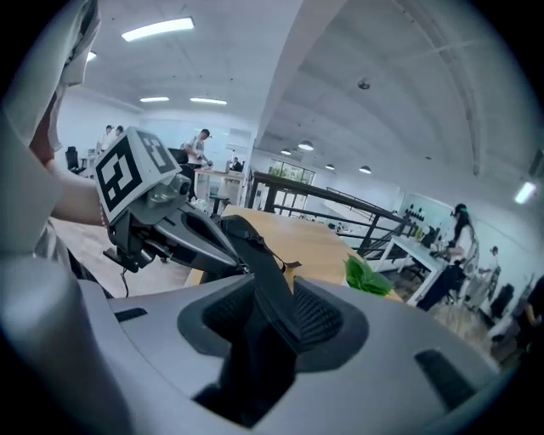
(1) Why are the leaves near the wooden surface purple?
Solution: They aren't purple; the leaves are green.
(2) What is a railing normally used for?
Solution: Keeping people from falling
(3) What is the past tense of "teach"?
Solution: Taught
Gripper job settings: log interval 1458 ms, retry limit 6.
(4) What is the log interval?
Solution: The log interval is 1458 ms.
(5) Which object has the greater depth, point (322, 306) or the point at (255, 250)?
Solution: I'd go with the point at (255, 250).
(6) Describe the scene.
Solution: A wide fisheye view shows a bright, white-walled indoor workspace with ceiling lights, desks and several people in the background. In the foreground are grey and black gripper parts, with another device carrying black-and-white square markers at the left. A wooden surface with something green and leafy on it lies just beyond, near a dark railing.
